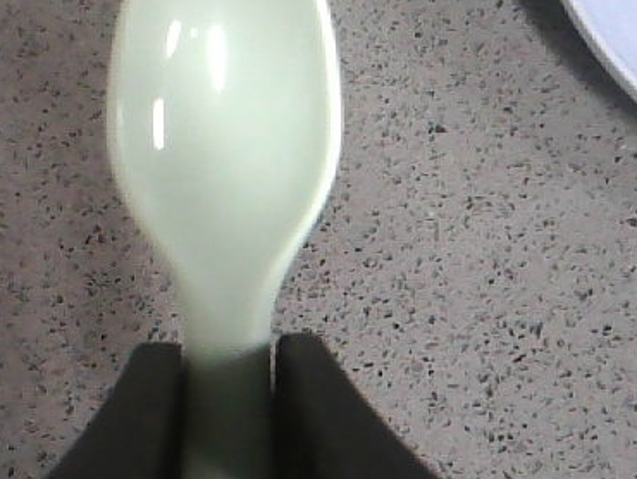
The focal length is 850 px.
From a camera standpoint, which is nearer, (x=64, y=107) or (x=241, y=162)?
(x=241, y=162)

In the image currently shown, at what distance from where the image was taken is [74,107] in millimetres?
274

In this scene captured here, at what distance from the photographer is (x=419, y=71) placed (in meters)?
0.286

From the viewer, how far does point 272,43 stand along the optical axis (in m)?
0.118

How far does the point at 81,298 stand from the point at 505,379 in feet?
0.430

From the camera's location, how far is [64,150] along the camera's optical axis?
0.887 ft

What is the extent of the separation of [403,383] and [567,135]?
97mm

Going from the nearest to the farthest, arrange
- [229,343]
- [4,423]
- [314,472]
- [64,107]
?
1. [314,472]
2. [229,343]
3. [4,423]
4. [64,107]

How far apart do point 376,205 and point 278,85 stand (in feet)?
0.517

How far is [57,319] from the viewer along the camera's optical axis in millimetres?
259

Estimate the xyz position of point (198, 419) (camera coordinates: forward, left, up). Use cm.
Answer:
(11.0, 1.6, -2.3)

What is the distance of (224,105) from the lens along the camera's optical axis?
4.67 inches

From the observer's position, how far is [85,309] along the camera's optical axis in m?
0.260

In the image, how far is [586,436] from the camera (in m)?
0.264

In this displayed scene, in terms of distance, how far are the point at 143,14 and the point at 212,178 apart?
2.5 centimetres

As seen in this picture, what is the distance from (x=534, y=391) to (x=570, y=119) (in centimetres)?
8.9

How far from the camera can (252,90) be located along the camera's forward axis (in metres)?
0.119

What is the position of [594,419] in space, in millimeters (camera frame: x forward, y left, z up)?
(265, -80, -52)

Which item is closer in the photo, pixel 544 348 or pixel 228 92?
pixel 228 92

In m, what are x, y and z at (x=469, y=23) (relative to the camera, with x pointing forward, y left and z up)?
(0.291, -0.051, 0.074)

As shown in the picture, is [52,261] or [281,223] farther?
[52,261]

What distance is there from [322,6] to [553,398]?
0.180 meters

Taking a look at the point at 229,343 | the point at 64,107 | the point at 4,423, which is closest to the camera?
the point at 229,343
